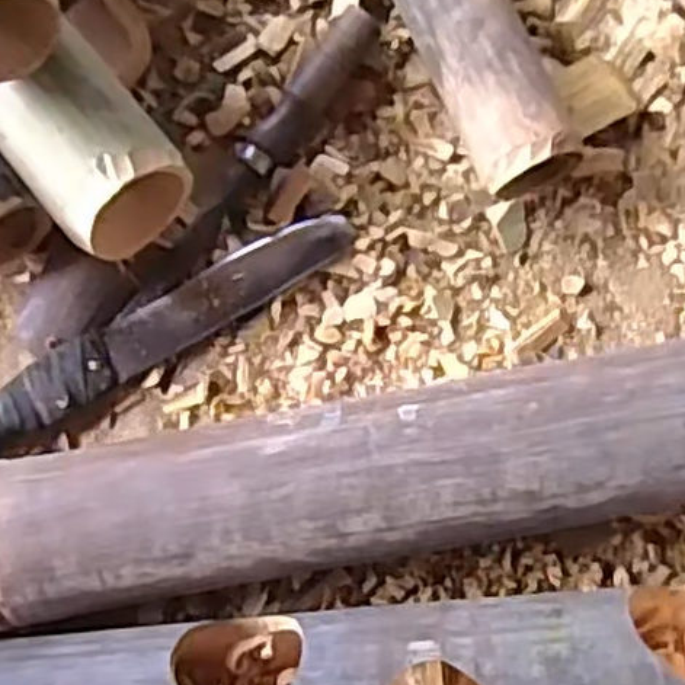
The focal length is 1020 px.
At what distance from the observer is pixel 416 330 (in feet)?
1.883

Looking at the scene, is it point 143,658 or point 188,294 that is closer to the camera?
point 143,658

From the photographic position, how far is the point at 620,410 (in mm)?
480

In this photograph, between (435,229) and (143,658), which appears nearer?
(143,658)

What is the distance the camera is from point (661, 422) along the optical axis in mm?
479

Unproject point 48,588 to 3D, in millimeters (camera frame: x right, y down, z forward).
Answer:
(-143, 120, 487)

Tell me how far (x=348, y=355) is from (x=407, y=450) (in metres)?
0.104

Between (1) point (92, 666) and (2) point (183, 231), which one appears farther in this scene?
(2) point (183, 231)

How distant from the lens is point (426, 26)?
555 millimetres

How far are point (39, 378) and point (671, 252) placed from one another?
1.178 ft

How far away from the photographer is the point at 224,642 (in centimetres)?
52.2

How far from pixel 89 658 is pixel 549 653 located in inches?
8.60

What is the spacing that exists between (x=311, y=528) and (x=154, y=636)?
0.095m

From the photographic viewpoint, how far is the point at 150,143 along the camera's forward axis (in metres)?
0.512

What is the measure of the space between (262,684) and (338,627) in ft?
0.213

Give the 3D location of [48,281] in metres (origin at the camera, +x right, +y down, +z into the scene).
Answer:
(-0.168, -0.035, 0.580)

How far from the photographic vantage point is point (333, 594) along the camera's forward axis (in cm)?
54.4

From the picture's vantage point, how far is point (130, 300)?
1.896 ft

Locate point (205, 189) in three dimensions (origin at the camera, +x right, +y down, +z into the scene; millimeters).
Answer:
(-81, -91, 606)

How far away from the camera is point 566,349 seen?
1.863ft

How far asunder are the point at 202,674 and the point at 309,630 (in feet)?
0.245
